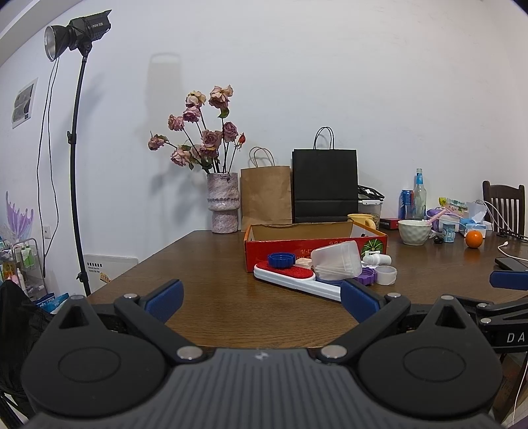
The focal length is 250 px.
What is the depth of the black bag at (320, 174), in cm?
96.5
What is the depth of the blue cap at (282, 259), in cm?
46.4
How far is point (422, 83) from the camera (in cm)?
89.2
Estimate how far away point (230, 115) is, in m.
1.000
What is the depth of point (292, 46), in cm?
92.8
